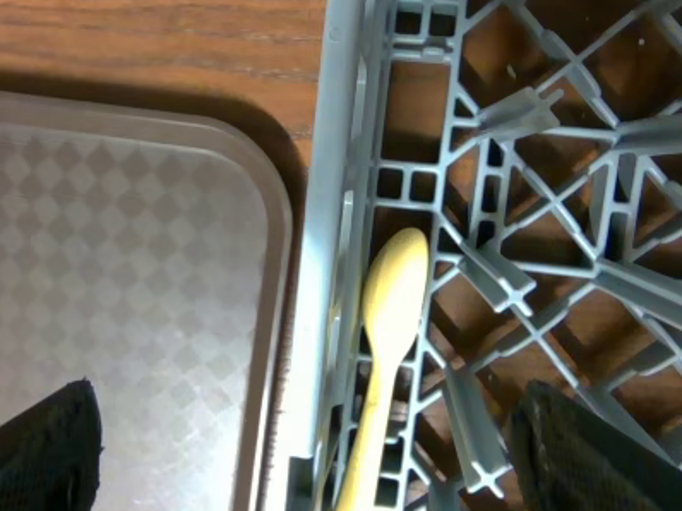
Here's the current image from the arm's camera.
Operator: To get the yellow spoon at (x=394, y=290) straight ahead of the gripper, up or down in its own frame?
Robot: down
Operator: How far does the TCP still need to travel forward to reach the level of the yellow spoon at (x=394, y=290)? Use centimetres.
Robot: 11.4 centimetres
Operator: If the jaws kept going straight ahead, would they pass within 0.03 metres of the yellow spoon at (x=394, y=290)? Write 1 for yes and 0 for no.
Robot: 0
